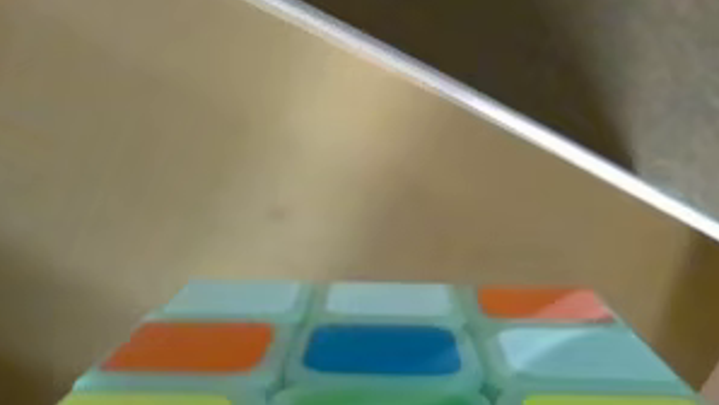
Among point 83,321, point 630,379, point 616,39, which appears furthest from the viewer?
point 83,321

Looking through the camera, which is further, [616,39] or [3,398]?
[3,398]

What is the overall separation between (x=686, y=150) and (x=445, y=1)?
83 millimetres

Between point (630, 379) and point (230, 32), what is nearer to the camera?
point (630, 379)

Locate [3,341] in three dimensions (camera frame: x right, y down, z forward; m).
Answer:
(-0.114, 0.044, 0.247)

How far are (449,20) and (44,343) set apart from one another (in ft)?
0.526

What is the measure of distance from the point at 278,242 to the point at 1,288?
0.293 ft

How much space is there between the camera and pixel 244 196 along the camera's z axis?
236mm

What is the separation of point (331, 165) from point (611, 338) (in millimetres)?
156

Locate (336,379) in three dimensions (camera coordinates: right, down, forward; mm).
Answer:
(-2, 16, 70)

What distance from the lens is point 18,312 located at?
245mm

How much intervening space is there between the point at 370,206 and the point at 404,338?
0.154 m

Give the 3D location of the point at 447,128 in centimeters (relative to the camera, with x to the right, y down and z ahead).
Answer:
(2.6, -2.1, 23.0)

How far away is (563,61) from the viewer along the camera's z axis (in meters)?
0.226

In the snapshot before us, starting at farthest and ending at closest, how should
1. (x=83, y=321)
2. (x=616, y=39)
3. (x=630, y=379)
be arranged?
(x=83, y=321) → (x=616, y=39) → (x=630, y=379)

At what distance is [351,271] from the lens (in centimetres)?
23.9

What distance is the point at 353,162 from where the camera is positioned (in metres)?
0.233

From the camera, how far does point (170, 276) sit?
242 millimetres

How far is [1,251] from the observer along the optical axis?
241 millimetres

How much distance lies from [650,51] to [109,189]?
164 mm

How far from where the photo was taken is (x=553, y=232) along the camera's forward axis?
235 mm

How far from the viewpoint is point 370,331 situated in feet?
0.277
